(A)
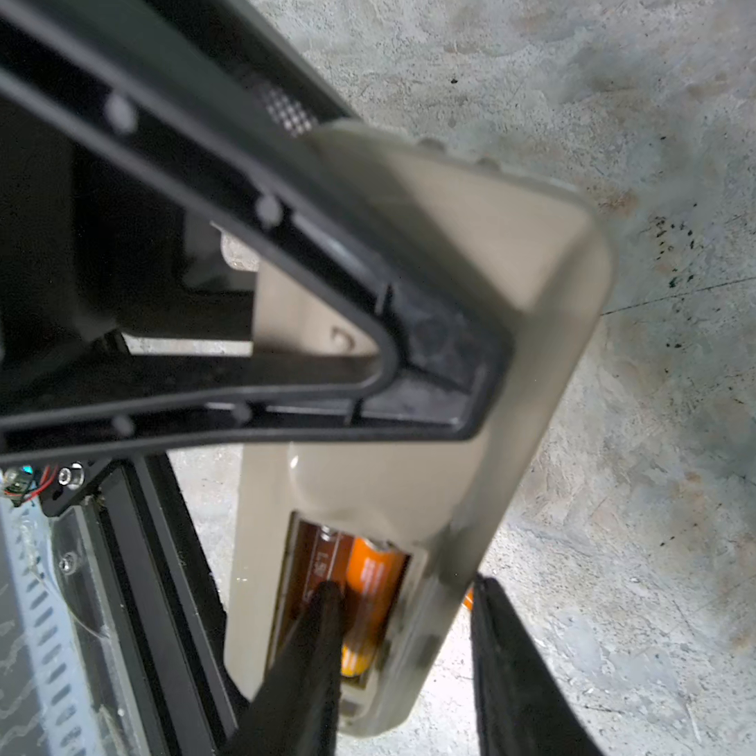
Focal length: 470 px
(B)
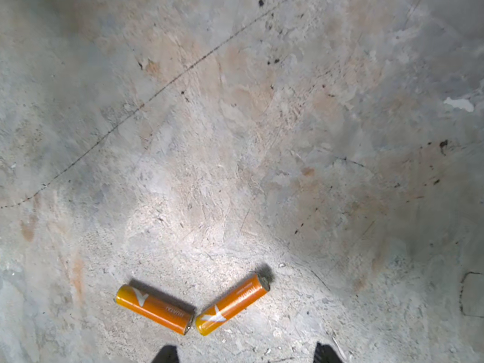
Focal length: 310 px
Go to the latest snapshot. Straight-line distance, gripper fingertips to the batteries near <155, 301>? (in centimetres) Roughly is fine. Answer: 8 centimetres
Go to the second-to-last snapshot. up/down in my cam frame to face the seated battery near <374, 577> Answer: Up
